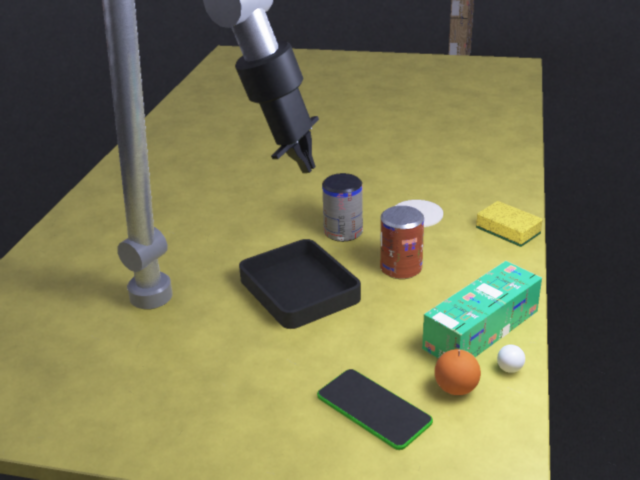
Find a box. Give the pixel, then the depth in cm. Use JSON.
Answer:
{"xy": [482, 311], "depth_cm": 118.1}

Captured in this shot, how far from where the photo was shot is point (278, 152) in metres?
0.96

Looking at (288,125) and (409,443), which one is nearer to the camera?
(288,125)

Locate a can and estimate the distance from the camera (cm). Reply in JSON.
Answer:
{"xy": [342, 207], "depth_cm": 144.3}

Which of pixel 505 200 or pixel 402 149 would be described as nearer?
pixel 505 200

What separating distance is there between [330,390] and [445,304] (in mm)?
220

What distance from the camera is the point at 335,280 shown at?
137.6 cm

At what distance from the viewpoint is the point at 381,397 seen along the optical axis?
1.12 meters

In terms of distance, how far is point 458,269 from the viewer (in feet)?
4.58

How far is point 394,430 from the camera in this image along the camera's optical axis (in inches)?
41.94

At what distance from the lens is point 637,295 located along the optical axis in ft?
7.81

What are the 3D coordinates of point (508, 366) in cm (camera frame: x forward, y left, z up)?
(114.5, -27.1, -18.2)

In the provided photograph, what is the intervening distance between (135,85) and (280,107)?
0.28 meters

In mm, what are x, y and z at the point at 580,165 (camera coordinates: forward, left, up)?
(3105, -1017, 291)

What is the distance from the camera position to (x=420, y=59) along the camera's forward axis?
7.594 ft

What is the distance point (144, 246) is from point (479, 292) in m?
0.53

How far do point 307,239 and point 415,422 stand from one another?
462mm

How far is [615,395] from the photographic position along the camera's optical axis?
2.02 metres

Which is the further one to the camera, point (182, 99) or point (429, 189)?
point (182, 99)
